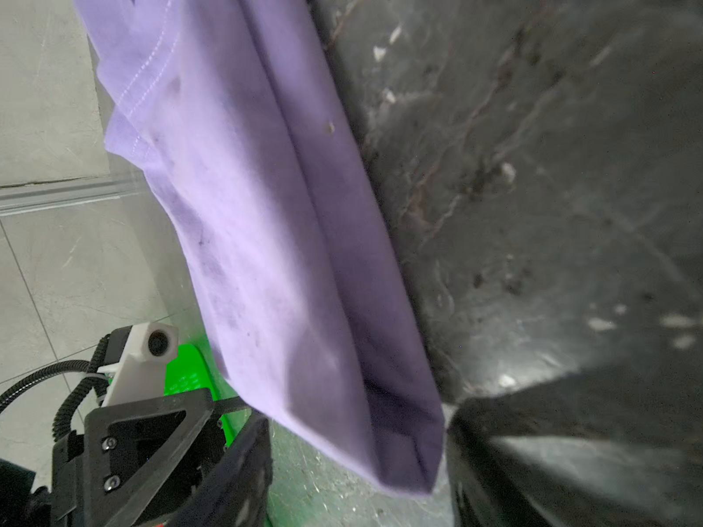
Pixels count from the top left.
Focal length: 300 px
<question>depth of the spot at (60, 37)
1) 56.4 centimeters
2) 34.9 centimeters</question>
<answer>2</answer>
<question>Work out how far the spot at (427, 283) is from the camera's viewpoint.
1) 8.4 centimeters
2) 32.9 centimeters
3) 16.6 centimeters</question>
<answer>1</answer>
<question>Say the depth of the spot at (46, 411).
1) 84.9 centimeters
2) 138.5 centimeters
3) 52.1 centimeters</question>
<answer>3</answer>
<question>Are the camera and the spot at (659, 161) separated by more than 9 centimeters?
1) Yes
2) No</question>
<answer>2</answer>
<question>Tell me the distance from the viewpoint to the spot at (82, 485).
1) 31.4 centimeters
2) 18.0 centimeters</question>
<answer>2</answer>
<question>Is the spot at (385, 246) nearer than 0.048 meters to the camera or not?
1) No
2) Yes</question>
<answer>1</answer>
